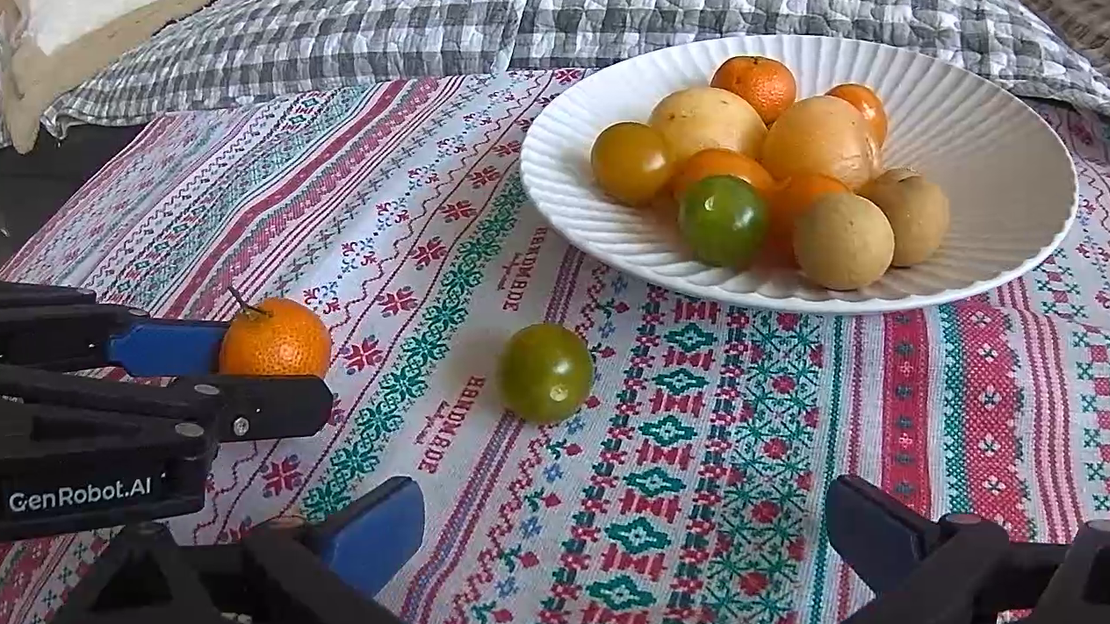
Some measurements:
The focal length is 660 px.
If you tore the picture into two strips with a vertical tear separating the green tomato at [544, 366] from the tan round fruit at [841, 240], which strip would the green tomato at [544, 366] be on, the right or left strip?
left
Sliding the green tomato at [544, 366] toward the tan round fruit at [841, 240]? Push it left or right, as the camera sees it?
right
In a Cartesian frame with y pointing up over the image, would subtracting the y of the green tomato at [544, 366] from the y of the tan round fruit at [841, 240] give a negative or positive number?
positive
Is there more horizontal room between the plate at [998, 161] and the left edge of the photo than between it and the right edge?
yes
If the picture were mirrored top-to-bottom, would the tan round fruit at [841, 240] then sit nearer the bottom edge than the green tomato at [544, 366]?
yes
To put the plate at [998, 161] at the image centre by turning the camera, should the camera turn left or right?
right
